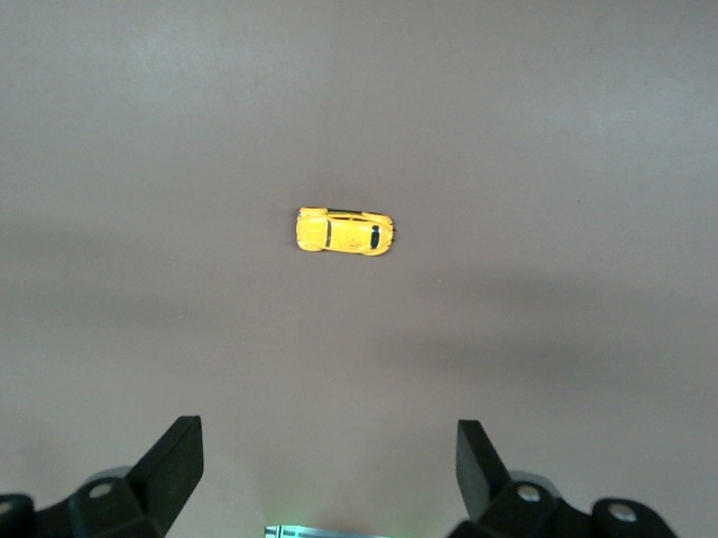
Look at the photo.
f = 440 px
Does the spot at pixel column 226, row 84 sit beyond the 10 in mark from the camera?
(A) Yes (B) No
A
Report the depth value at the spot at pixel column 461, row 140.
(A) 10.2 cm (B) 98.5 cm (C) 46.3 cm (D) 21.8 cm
C
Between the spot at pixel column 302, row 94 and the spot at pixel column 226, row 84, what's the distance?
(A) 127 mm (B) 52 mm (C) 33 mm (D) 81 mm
D
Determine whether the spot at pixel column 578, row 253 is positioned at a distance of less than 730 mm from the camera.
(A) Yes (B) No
A
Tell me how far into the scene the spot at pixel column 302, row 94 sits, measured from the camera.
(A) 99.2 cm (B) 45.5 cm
B
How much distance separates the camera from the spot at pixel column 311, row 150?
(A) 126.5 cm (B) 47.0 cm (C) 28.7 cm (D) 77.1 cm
B
